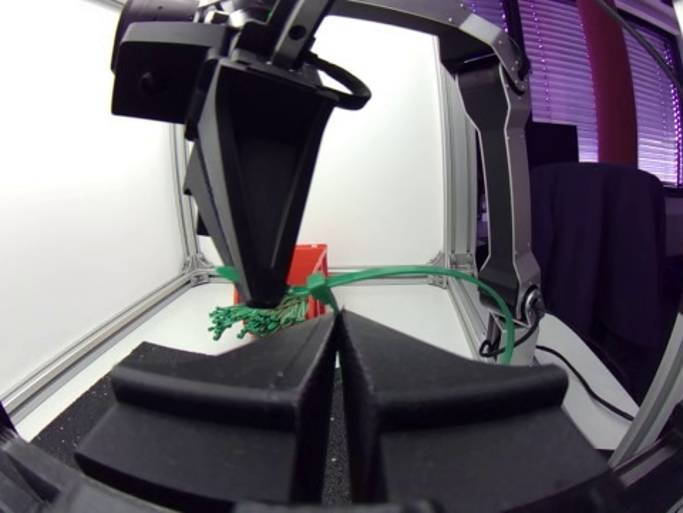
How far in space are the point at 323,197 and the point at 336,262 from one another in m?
0.173

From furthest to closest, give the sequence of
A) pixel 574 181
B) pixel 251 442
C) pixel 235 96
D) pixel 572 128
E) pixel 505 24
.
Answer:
pixel 505 24 → pixel 572 128 → pixel 574 181 → pixel 235 96 → pixel 251 442

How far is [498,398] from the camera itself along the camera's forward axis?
0.126 ft

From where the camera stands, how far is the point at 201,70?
0.112 m

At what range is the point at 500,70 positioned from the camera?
25.7 centimetres

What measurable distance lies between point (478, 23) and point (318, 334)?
33.1 cm

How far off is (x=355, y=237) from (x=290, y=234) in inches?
28.26

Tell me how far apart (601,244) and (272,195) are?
38.62 inches

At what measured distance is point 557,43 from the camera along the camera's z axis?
194.8 cm

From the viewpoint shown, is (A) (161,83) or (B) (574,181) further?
(B) (574,181)

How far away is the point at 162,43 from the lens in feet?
0.328

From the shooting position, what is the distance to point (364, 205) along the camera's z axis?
789mm

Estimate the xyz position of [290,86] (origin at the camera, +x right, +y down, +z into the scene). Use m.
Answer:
(-0.018, -0.061, 0.104)

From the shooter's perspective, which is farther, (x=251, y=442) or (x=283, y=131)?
(x=283, y=131)

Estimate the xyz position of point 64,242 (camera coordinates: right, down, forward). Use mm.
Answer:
(-527, -13, 447)

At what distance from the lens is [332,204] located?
31.40 inches

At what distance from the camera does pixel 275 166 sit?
0.354ft
